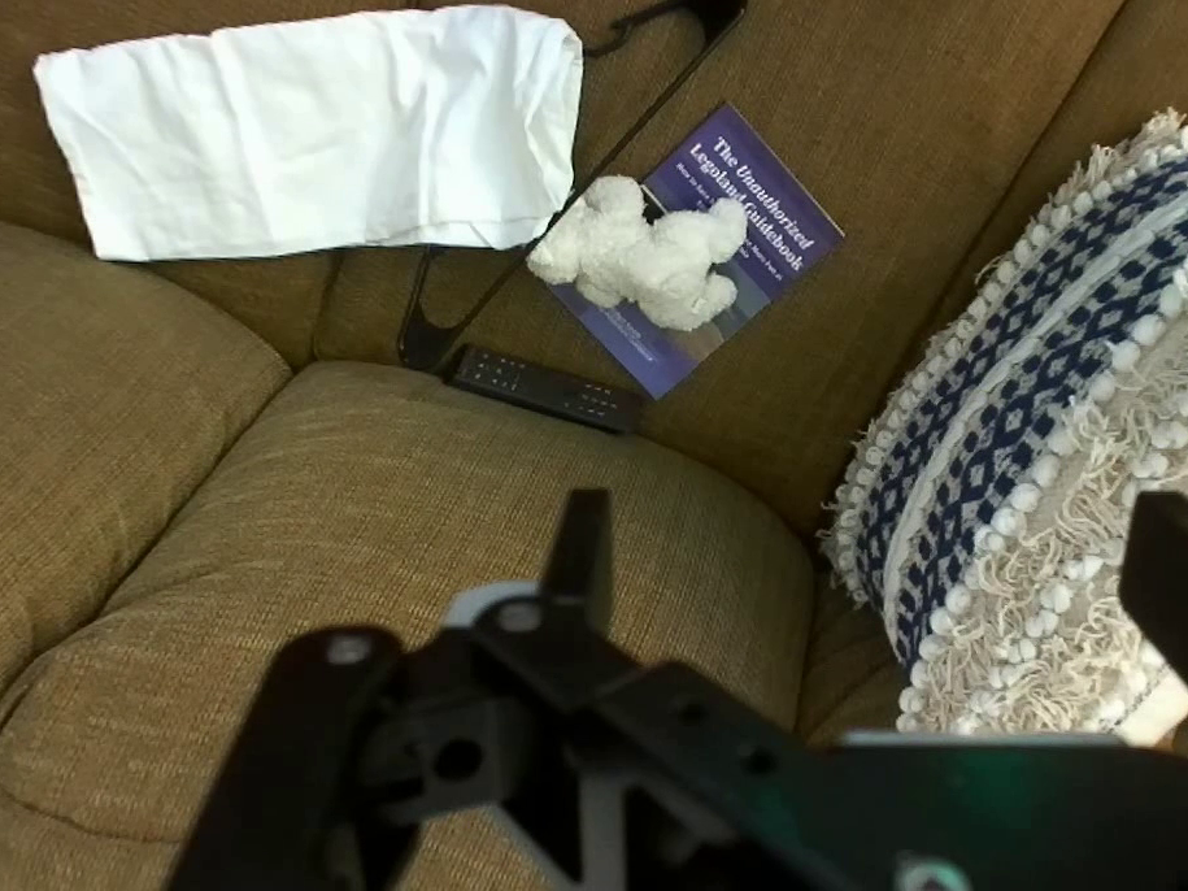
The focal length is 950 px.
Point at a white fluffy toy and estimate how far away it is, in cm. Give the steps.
Position in the image: (660, 261)
Edge pixels: (548, 232), (717, 268)
Span in pixels = √((717 − 548)² + (268 − 232)²) = 173 px
True span ≈ 14.9 cm
Distance = focal length × true span ÷ span in pixels = 950 × 14.9 ÷ 173 = 81.8 cm
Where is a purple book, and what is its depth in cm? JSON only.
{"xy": [775, 203], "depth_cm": 83.0}
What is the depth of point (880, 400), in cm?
90.6
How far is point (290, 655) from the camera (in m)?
0.11
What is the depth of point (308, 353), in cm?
95.6
